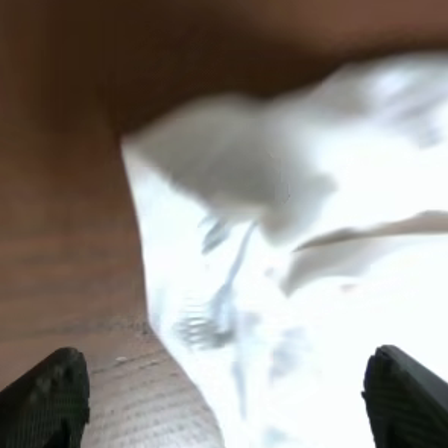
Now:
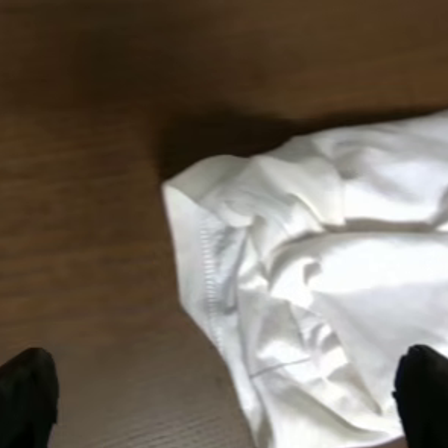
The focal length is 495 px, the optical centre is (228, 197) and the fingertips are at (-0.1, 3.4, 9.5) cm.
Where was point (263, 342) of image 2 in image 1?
[270, 388]
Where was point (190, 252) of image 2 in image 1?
[164, 252]
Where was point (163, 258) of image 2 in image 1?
[125, 259]
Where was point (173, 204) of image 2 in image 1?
[138, 175]
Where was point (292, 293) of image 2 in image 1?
[316, 318]
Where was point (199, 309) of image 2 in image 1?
[176, 336]
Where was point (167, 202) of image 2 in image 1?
[129, 170]
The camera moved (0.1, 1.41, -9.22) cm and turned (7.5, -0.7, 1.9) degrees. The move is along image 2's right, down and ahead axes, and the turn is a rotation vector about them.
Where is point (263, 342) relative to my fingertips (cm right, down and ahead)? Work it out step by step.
Same point in image 1: (270, 388)
Lens distortion: small
Without the rotation = (270, 388) rotated by (-7.5, 0.7, -1.9) degrees = (287, 465)
Parallax in y = 465 − 342 = 123 px
Pixels from centre = 465 − 197 = 268 px
Depth = (focal length × move down − pixels from centre × move ahead) / parallax = (495 × 1.41 − 268 × (-9.22)) / 123 = (697.95 − (-2470.96)) / 123 = 3168.91 / 123 = 25.8 cm
Right of the camera = (x − centre x) × depth / focal length = (263 − 228) × 25.8 / 495 = 1.8 cm
Down from the camera = (y − centre y) × depth / focal length = (342 − 197) × 25.8 / 495 = 7.6 cm
Offset = (right, down, depth) − fingertips = (1.8, 7.6, 25.8) − (-0.1, 3.4, 9.5) = (1.9, 4.2, 16.3) cm
Between the fingers? no
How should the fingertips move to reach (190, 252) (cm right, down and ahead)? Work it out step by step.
Same point in image 1: (164, 252)
Lens distortion: small
Without the rotation = (164, 252) rotated by (-7.5, 0.7, -1.9) degrees = (172, 321)
Parallax in y = 321 − 252 = 69 px
Pixels from centre = 321 − 197 = 124 px
Depth = (focal length × move down − pixels from centre × move ahead) / parallax = (495 × 1.41 − 124 × (-9.22)) / 69 = (697.95 − (-1143.28)) / 69 = 1841.23 / 69 = 26.7 cm
Right of the camera = (x − centre x) × depth / focal length = (190 − 228) × 26.7 / 495 = -2.0 cm
Down from the camera = (y − centre y) × depth / focal length = (252 − 197) × 26.7 / 495 = 3.0 cm
Offset = (right, down, depth) − fingertips = (-2.0, 3.0, 26.7) − (-0.1, 3.4, 9.5) = (-1.9, -0.4, 17.2) cm
Between the fingers? no
